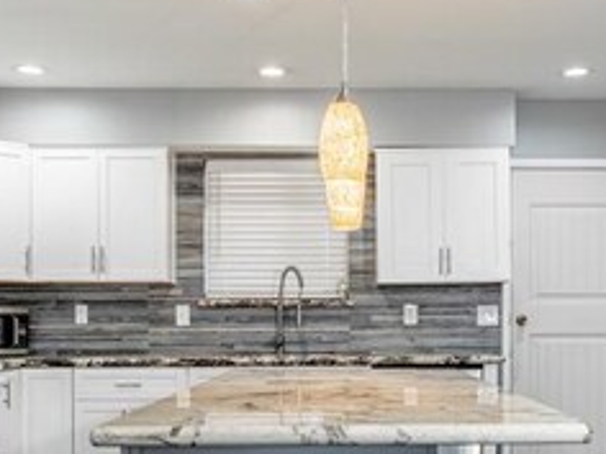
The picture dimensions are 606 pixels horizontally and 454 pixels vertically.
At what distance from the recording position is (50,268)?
481cm

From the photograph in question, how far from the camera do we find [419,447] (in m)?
1.56

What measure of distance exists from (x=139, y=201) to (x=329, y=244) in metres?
1.13

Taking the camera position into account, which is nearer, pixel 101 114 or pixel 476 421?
pixel 476 421

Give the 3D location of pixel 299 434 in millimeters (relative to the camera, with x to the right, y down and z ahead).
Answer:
(-5, 354, 1362)

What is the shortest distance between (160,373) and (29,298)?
3.57ft

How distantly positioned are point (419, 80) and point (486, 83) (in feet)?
1.27

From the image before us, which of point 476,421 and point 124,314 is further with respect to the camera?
point 124,314

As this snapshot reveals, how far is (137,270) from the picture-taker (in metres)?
4.81

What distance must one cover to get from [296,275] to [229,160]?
2.67 feet

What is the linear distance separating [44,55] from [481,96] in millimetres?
2368

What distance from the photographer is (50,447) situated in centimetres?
445

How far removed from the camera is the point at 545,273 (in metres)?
4.91

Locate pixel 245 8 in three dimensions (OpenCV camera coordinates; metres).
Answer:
(-0.23, -0.91, 3.72)

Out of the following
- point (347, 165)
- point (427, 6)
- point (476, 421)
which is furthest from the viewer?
point (427, 6)

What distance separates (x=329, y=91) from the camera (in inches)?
193

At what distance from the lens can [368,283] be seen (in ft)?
16.3

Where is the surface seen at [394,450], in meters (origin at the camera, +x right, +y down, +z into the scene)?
(0.18, 0.45, 1.58)

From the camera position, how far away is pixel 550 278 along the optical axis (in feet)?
16.1

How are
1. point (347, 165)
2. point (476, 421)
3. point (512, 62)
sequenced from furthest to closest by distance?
point (512, 62), point (347, 165), point (476, 421)

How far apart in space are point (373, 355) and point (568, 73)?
6.36ft

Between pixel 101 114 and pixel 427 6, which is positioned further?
pixel 101 114

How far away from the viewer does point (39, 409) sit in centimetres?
448
